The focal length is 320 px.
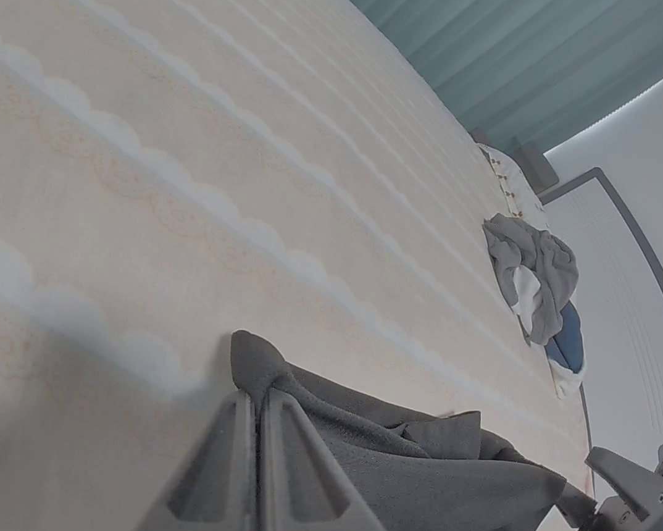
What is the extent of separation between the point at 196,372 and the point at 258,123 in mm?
153

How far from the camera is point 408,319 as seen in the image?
0.23m

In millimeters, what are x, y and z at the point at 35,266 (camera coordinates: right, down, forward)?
(-92, 3, 74)

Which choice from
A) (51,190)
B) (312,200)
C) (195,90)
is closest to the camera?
(51,190)

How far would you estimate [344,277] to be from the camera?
0.19 meters

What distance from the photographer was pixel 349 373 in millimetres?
168

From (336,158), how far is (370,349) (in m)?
0.14

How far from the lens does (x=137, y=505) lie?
0.07m

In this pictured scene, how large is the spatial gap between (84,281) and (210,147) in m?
0.10

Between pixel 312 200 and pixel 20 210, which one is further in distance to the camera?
pixel 312 200

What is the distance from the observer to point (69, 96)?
0.315ft

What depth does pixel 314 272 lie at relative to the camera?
176mm

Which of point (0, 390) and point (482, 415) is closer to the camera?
point (0, 390)

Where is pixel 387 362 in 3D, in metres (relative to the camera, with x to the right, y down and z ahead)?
(0.035, 0.059, 0.197)

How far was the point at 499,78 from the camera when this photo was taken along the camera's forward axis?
132.8 cm

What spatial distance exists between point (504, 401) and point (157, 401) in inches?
15.01

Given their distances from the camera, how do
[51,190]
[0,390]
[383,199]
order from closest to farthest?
1. [0,390]
2. [51,190]
3. [383,199]

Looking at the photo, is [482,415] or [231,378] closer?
[231,378]

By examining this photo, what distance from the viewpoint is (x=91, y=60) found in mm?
108

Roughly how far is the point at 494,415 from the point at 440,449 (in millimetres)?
162

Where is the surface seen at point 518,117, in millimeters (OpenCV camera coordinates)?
(1007, -725, 1500)

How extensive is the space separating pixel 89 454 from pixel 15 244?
70 mm

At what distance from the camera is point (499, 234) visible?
1.860 feet
